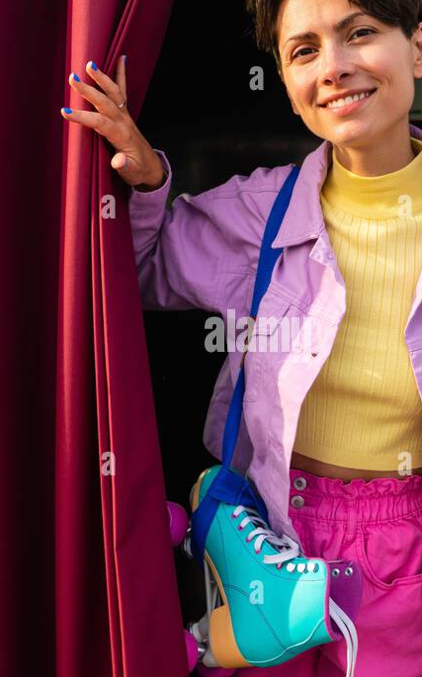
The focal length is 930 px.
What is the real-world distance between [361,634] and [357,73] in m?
1.02

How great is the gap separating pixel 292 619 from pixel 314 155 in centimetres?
88

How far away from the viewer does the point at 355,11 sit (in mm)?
1613

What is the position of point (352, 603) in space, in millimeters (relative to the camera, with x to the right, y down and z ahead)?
(253, 474, 1630)

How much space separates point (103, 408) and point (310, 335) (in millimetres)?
407

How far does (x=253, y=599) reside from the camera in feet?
5.32

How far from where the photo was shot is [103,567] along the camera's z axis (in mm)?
1619

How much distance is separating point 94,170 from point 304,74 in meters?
0.42

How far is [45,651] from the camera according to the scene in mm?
1730

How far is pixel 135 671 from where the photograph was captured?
1537mm

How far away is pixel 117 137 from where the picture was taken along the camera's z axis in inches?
61.0

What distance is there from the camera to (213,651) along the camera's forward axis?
5.51 feet

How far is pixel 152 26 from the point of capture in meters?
1.62

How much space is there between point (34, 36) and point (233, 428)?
0.80 meters

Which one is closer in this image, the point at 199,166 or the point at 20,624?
the point at 20,624

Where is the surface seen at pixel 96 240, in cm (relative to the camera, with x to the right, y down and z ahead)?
(-19, -16, 157)

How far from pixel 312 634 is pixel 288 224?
0.76m

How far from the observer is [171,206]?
210 centimetres

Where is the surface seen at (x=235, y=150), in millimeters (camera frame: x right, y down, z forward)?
(64, -476, 2385)

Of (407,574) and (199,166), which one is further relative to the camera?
(199,166)
